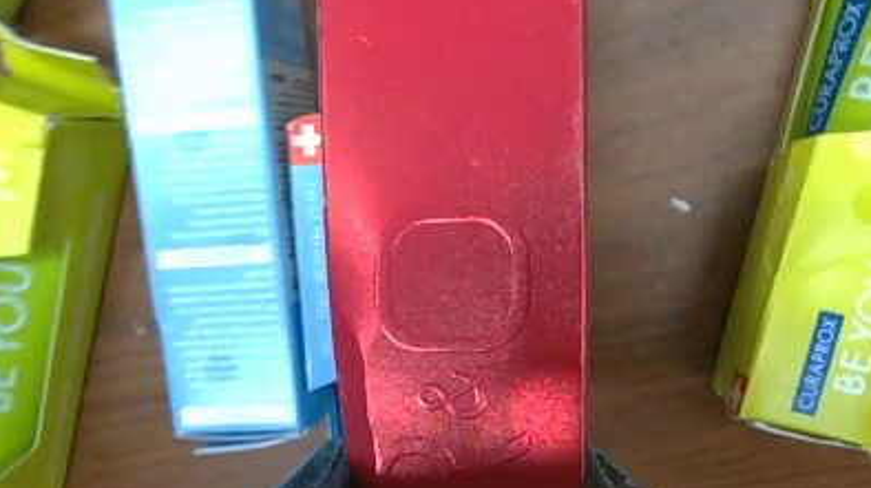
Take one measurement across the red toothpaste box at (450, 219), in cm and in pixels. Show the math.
Physical size: about 3.7 cm
Edge pixels: (327, 220), (586, 218)
Apparent size = sqrt((586 - 327)^2 + (220 - 218)^2) = 259 px
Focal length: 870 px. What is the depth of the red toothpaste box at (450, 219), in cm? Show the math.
Depth = focal length * physical size / apparent size = 870 * 3.7 / 259 = 12.4 cm
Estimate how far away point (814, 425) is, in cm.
18.6
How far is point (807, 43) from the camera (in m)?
0.199
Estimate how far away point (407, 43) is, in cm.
11.9
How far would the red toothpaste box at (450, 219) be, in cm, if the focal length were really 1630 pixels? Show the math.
Depth = focal length * physical size / apparent size = 1630 * 3.7 / 259 = 23.3 cm
